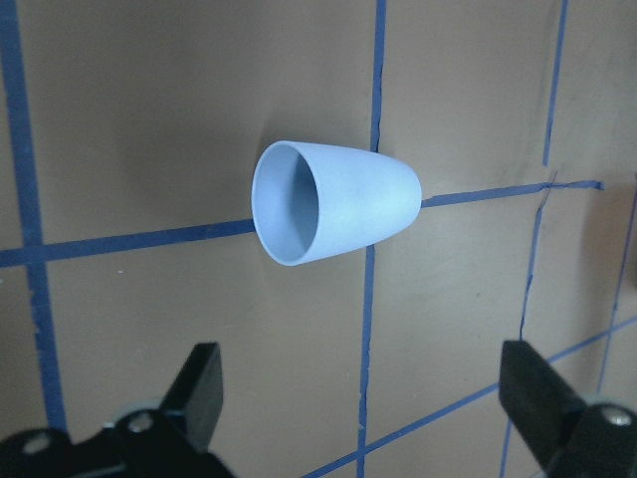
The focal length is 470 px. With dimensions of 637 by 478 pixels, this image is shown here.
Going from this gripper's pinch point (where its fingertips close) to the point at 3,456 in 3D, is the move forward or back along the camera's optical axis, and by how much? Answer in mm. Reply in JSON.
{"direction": "back", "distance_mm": 69}

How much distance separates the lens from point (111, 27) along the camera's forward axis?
0.256 m

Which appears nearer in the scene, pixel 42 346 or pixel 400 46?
pixel 42 346

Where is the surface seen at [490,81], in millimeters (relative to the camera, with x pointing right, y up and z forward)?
(153, 146, 435)

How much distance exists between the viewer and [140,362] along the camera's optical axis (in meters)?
0.305

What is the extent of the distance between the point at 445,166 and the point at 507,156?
91mm

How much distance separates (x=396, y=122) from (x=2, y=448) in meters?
0.344

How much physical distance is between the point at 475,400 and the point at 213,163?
41.6cm

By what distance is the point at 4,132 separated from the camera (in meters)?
0.239

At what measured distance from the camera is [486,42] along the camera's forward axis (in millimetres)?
421

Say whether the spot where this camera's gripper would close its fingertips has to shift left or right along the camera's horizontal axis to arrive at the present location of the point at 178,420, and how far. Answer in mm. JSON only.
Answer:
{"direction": "left", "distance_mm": 46}

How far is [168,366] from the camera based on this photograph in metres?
0.317

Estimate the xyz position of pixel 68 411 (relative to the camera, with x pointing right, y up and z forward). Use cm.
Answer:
(-15.9, -10.7, 28.6)

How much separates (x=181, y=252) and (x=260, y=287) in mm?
66

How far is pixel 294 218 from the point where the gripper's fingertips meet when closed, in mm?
174

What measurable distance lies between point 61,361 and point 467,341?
38.9 centimetres

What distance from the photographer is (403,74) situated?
1.234 ft

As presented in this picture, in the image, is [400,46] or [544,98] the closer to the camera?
[400,46]

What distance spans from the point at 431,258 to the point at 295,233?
17.7cm

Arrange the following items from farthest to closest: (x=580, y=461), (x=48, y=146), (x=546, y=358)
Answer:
(x=546, y=358), (x=48, y=146), (x=580, y=461)

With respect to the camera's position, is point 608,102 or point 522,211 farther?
point 608,102

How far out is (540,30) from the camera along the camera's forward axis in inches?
18.13

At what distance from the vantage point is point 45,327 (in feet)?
0.882

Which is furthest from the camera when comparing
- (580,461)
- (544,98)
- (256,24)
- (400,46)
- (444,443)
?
(444,443)

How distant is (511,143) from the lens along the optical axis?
473 millimetres

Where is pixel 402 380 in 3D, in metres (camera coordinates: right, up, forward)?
(0.075, -0.142, 0.459)

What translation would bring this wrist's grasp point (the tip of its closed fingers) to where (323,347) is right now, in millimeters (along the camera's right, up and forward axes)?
(-14, -54, 233)
